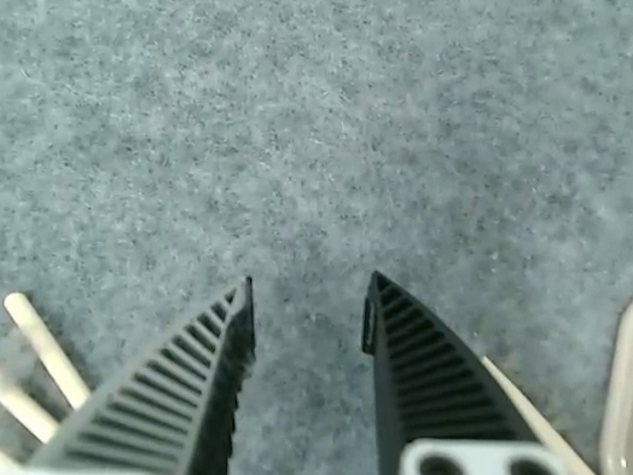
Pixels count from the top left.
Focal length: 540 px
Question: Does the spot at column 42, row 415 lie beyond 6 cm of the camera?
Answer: yes

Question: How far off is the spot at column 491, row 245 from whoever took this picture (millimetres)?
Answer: Around 173 mm.

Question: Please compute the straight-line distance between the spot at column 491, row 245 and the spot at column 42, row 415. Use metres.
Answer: It comes to 0.137 m.

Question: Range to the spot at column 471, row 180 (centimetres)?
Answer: It's roughly 17.6 cm from the lens.

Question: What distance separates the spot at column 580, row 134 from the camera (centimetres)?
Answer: It's about 18.5 cm away.

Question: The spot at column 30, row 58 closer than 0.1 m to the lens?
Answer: no

